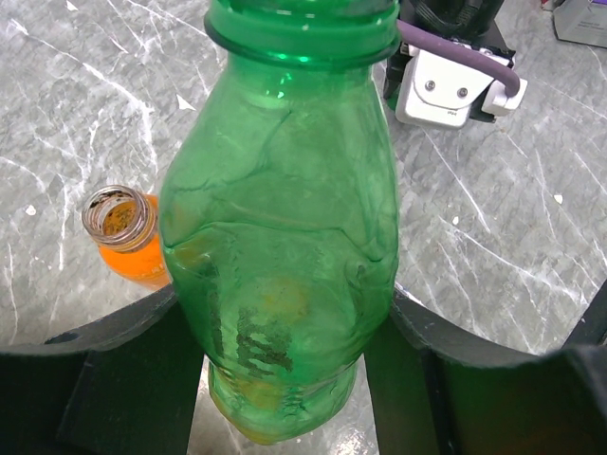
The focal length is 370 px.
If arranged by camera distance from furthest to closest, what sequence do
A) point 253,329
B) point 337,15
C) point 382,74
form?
point 382,74
point 253,329
point 337,15

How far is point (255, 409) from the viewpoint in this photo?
112 mm

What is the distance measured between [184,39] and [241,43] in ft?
1.334

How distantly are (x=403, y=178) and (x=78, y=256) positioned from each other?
31.0 cm

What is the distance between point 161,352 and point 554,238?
0.369m

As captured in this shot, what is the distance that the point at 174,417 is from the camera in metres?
0.103

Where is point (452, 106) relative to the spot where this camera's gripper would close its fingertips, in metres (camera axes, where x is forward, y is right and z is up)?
(0.069, 0.095, 0.091)

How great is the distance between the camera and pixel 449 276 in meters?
0.330

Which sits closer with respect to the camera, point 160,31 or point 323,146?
point 323,146

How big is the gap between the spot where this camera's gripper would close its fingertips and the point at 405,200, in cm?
23.3

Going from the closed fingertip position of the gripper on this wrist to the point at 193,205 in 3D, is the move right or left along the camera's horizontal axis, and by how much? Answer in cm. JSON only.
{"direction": "left", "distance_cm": 1.8}

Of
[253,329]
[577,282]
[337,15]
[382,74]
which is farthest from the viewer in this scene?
[382,74]

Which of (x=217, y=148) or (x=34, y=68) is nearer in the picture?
(x=217, y=148)

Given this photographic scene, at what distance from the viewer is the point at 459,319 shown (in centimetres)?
31.9

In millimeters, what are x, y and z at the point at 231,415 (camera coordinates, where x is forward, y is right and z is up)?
(121, -23, -61)

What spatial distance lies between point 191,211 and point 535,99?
1.432ft

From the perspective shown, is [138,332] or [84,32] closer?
[138,332]

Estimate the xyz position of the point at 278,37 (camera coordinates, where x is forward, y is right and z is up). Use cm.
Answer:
(6.4, -0.4, 3.3)

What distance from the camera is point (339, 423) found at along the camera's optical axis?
0.291 metres

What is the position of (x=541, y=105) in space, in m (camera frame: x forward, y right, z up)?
(0.390, 0.253, 0.132)

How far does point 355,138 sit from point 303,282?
0.032 m

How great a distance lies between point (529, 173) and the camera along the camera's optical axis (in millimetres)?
364

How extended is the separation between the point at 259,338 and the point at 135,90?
0.386 metres

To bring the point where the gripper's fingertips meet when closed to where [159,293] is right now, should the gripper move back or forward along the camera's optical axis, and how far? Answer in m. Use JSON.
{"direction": "back", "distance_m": 0.039}

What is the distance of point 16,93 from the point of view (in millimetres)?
385

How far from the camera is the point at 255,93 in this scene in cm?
7.2

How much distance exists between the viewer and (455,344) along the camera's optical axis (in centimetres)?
7.4
